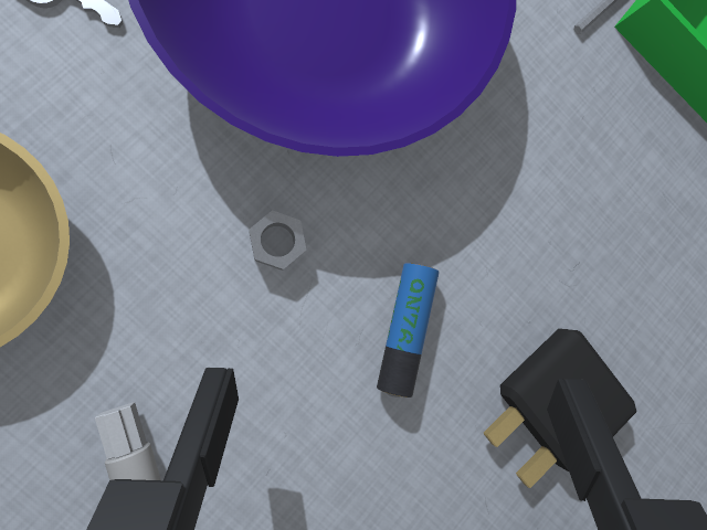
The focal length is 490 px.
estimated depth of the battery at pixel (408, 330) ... 18.5 cm
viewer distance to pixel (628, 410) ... 20.0 cm
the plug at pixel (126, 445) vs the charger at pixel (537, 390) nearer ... The plug
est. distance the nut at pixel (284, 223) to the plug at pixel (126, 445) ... 9.3 cm
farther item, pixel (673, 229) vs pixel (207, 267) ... Pixel (673, 229)
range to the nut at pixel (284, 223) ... 18.1 cm
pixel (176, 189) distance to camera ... 18.4 cm
